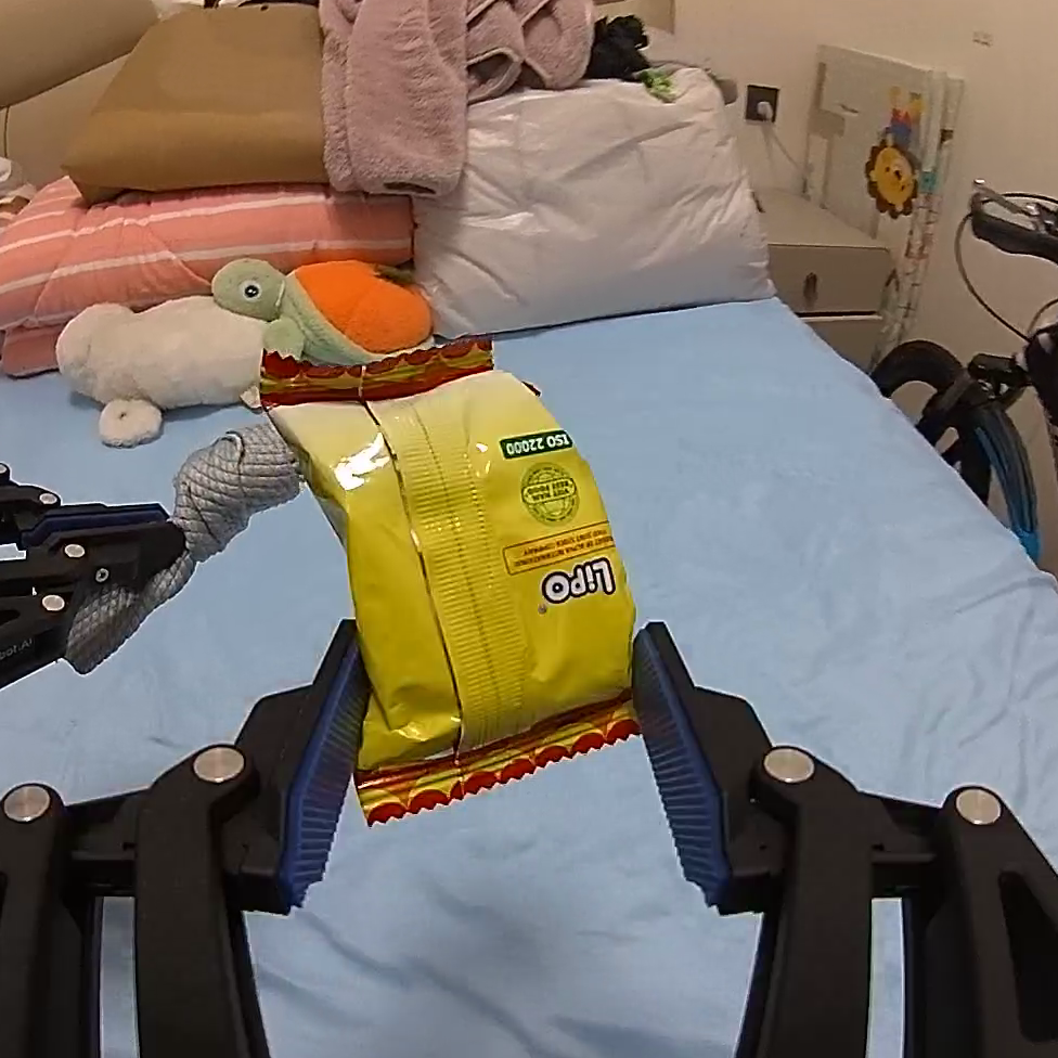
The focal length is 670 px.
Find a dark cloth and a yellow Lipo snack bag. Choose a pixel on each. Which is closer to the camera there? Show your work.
Dark cloth: pixel (620, 37), depth ≈ 72.4 cm
Yellow Lipo snack bag: pixel (463, 506), depth ≈ 11.3 cm
Compare the depths: 11.3 < 72.4
Closer to the camera: yellow Lipo snack bag
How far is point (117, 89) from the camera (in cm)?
69.5
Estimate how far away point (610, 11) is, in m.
1.054
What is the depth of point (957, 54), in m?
0.937
